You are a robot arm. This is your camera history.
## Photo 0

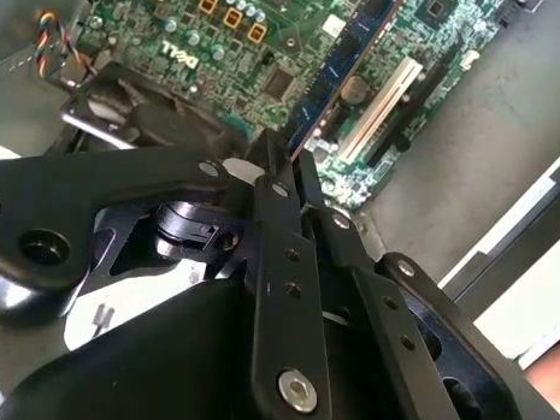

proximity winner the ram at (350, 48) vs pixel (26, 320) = pixel (26, 320)
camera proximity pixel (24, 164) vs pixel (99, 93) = pixel (24, 164)
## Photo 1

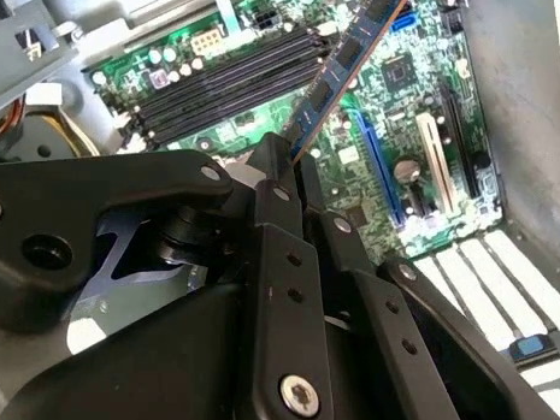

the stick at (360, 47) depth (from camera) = 15.0cm
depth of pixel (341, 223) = 13.1cm
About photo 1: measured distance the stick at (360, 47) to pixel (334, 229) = 6.3cm
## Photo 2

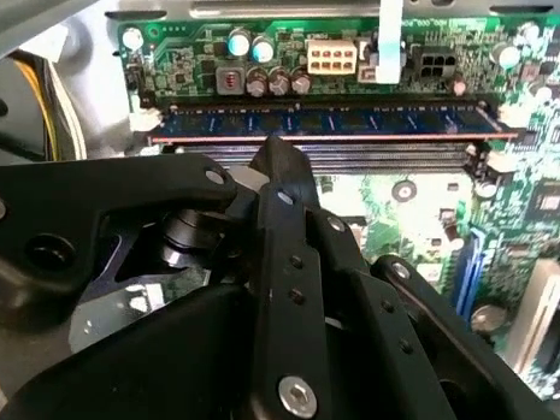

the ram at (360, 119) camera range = 18.5cm
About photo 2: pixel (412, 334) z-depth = 8.8cm
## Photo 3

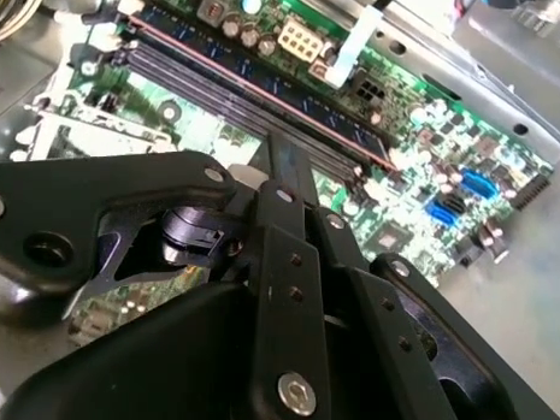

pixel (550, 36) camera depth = 16.3cm
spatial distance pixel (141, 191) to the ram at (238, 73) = 12.2cm
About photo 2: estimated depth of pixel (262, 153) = 14.9cm
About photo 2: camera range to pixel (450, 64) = 18.4cm
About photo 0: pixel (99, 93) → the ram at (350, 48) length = 13.6cm
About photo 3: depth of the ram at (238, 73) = 20.1cm
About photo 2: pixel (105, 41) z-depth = 19.6cm
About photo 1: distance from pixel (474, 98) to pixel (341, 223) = 26.3cm
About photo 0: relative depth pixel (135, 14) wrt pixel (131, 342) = 23.6cm
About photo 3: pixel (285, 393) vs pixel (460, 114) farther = pixel (460, 114)
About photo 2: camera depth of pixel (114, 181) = 8.9cm
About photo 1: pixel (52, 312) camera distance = 6.7cm
